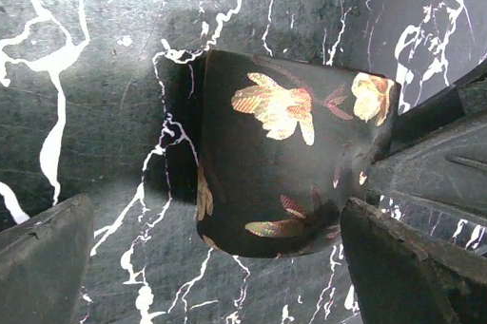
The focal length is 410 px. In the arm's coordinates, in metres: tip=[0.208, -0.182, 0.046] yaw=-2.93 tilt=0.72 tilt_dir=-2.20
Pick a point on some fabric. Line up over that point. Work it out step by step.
Fabric: pixel (299, 118)
Going straight down, the gripper lands at: (216, 204)
Error right in the image: about 0.023 m
Error up in the image: about 0.033 m
Image right, in the arm's axes = (cos(yaw), sin(yaw)) = (cos(-2.93), sin(-2.93)) = (-0.978, -0.210)
Image up, in the arm's axes = (-sin(yaw), cos(yaw)) = (0.210, -0.978)
Move = error right * image right + error up * image up = 0.023 * (-0.978, -0.210) + 0.033 * (0.210, -0.978) = (-0.016, -0.037) m
Goal = tip + move = (0.208, -0.182) + (-0.016, -0.037) = (0.192, -0.219) m
Distance to move = sqrt((-0.016)^2 + (-0.037)^2) = 0.040 m
Already lined up (within 0.02 m)? 0.040 >= 0.02, so no
